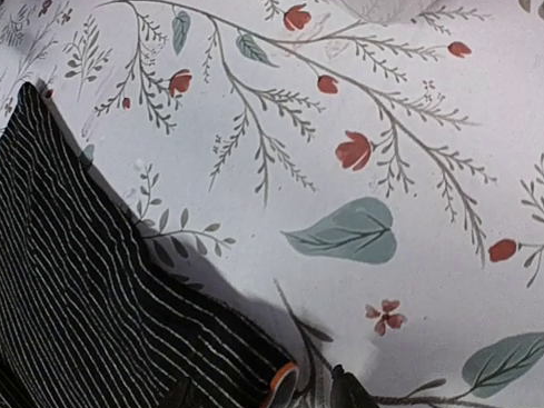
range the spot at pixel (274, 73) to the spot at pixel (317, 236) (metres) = 0.058
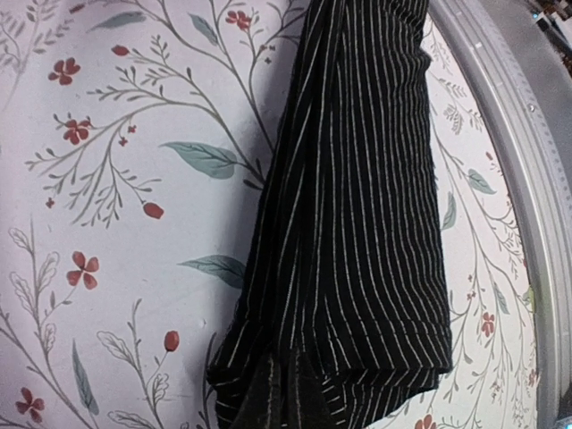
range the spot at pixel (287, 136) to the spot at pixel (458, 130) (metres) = 0.135
